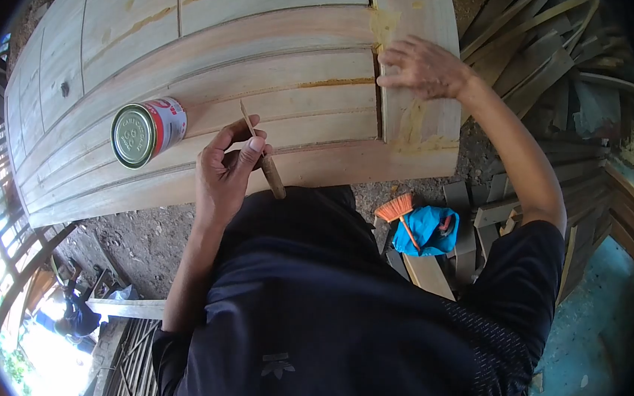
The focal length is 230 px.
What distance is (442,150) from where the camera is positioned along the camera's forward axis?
409 millimetres

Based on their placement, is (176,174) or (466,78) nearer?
(466,78)

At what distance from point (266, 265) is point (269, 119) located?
0.25 m

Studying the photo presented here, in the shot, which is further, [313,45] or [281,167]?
[281,167]

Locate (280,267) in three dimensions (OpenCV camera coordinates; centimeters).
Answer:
(-4.3, 8.1, 25.8)

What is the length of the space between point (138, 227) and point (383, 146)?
1.95 metres

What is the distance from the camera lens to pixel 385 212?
147.1 centimetres

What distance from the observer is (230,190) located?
255mm

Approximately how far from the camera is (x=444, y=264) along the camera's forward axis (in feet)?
5.03

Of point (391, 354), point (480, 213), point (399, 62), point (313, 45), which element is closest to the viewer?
point (391, 354)

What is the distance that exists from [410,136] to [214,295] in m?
0.42

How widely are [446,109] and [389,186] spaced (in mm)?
1100

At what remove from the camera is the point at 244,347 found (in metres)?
0.17

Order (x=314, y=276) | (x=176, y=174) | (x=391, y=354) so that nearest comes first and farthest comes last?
(x=391, y=354)
(x=314, y=276)
(x=176, y=174)

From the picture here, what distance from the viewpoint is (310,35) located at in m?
0.31

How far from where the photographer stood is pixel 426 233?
1365 mm

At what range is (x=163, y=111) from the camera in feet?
0.96

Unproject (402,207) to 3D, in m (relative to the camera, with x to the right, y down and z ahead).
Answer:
(0.567, 0.059, 1.449)

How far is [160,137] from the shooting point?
0.954 ft

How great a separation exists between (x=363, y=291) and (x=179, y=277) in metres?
0.25

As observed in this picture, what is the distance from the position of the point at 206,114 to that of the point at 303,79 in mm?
188

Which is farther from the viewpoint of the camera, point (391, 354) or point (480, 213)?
point (480, 213)

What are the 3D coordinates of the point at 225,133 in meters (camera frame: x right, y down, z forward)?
(-0.111, -0.079, 0.257)
